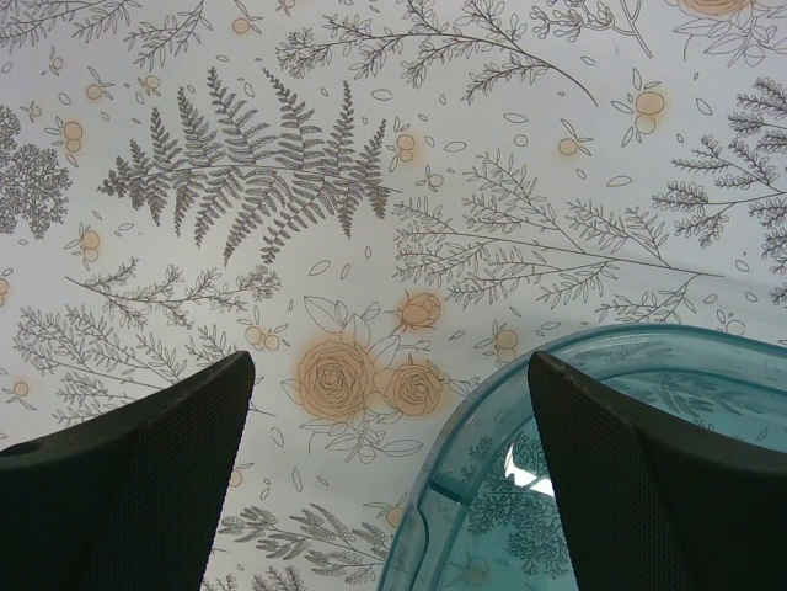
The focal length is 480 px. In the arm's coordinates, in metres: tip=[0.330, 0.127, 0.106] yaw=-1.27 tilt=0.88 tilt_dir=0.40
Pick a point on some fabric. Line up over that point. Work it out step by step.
Fabric: at (384, 197)
Spot straight below the gripper: (413, 339)
Gap right in the image ≈ -0.015 m
Gap up in the image ≈ 0.071 m
Image right, in the arm's axes = (cos(yaw), sin(yaw)) = (cos(-1.27), sin(-1.27)) = (0.296, -0.955)
Image up, in the arm's axes = (-sin(yaw), cos(yaw)) = (0.955, 0.296)
Move = gap right * image right + gap up * image up = -0.015 * (0.296, -0.955) + 0.071 * (0.955, 0.296) = (0.063, 0.035) m
Target = tip + move = (0.330, 0.127) + (0.063, 0.035) = (0.393, 0.162) m
Length of the move = sqrt(0.063^2 + 0.035^2) = 0.072 m
Already lined up (within 0.02 m)? 0.072 >= 0.02, so no
